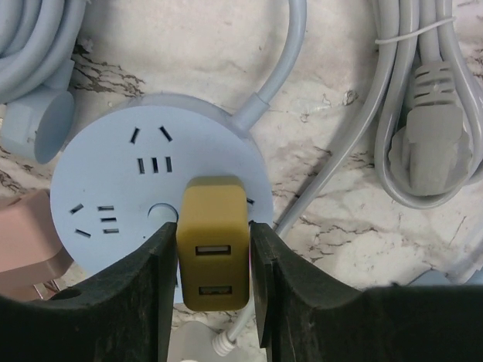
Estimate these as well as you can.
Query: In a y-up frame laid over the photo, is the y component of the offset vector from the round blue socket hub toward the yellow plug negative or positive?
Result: negative
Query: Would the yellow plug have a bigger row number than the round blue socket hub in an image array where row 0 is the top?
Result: yes
